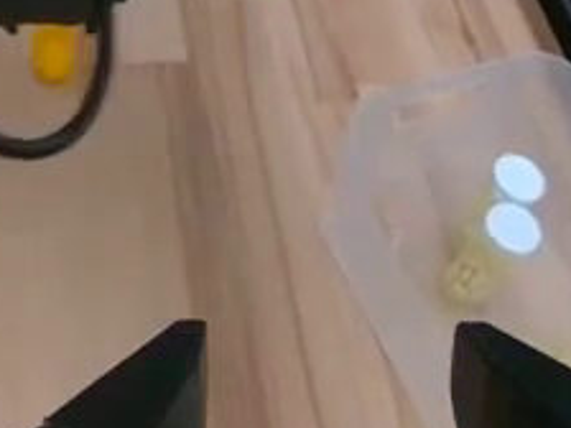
- The surface at x=421, y=276 is how far from the camera?
- It's roughly 43.4 cm from the lens.
- Compute the depth of the surface at x=95, y=141 in camera coordinates.
- Somewhere near 42.6 cm.
- How far is the surface at x=126, y=276 located from the surface at x=411, y=319?
- ~14.3 cm
- For this image, determine the depth of the surface at x=126, y=276.
- 39.2 cm, roughly.
- Let me check the distance from the surface at x=228, y=95 to the surface at x=325, y=115.
- Looks like 5.6 cm.
- Based on this photo, what's the distance between the surface at x=59, y=289 and the surface at x=421, y=276?
- That's roughly 18.3 cm.
- Looking at this photo, what's the depth of the surface at x=228, y=95?
- Roughly 46.5 cm.
